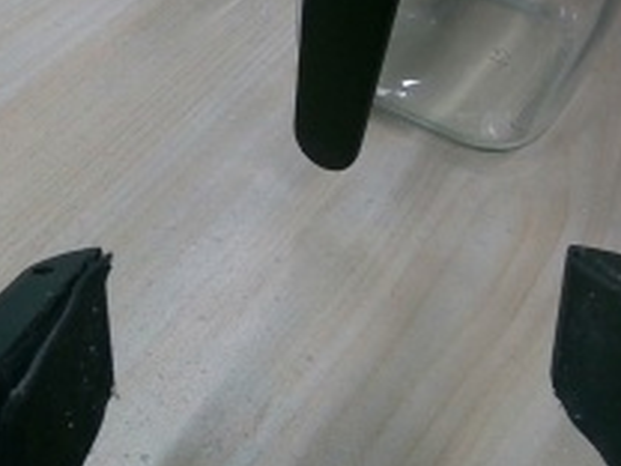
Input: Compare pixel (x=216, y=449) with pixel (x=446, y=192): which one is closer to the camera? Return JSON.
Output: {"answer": "pixel (x=216, y=449)"}
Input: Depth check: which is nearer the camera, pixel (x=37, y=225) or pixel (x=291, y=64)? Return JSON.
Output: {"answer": "pixel (x=37, y=225)"}
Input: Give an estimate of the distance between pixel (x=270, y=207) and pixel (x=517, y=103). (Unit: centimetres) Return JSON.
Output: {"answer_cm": 7.7}
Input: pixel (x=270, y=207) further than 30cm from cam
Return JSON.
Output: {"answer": false}
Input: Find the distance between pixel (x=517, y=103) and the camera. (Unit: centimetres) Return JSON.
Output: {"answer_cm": 18.1}
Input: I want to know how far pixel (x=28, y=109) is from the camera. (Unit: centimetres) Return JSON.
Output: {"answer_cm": 17.3}
